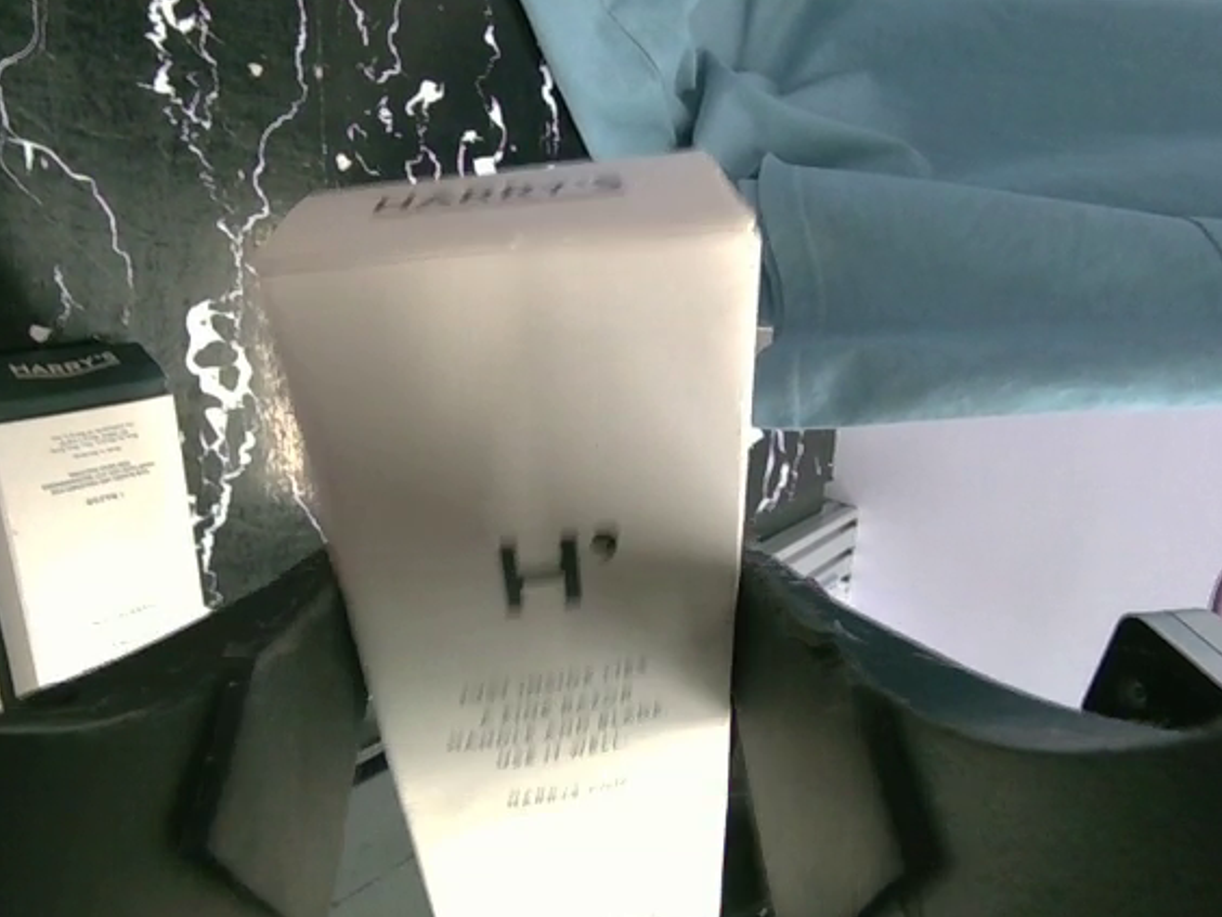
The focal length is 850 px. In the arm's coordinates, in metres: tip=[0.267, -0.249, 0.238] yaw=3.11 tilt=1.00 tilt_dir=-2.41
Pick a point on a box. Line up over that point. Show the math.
Box: at (523, 540)
Where the gripper would land: (121, 397)
Error right in the image ≈ -0.029 m, ignoring height (the point only appears right of the landing spot because of the viewpoint)
Error up in the image ≈ 0.015 m, ignoring height (the point only appears below the landing spot because of the viewpoint)
Image right, in the arm's axes = (cos(yaw), sin(yaw)) = (cos(3.11), sin(3.11)) = (-1.000, 0.032)
Image up, in the arm's axes = (-sin(yaw), cos(yaw)) = (-0.032, -1.000)
Move = error right × image right + error up × image up = -0.029 × (-1.000, 0.032) + 0.015 × (-0.032, -1.000) = (0.029, -0.016) m
Goal = tip + move = (0.267, -0.249) + (0.029, -0.016) = (0.296, -0.265) m
Length of the move = √(0.029² + (-0.016)²) = 0.033 m
Already lined up (within 0.02 m)? 0.033 ≥ 0.02, so no
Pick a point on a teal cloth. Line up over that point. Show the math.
Teal cloth: at (954, 128)
Where the gripper would land: (121, 397)
Error right in the image ≈ 0.406 m
Error up in the image ≈ 0.112 m
Image right, in the arm's axes = (cos(yaw), sin(yaw)) = (cos(3.11), sin(3.11)) = (-1.000, 0.032)
Image up, in the arm's axes = (-sin(yaw), cos(yaw)) = (-0.032, -1.000)
Move = error right × image right + error up × image up = 0.406 × (-1.000, 0.032) + 0.112 × (-0.032, -1.000) = (-0.410, -0.099) m
Goal = tip + move = (0.267, -0.249) + (-0.410, -0.099) = (-0.143, -0.348) m
Length of the move = √((-0.410)² + (-0.099)²) = 0.422 m
Already lined up (within 0.02 m)? 0.422 ≥ 0.02, so no
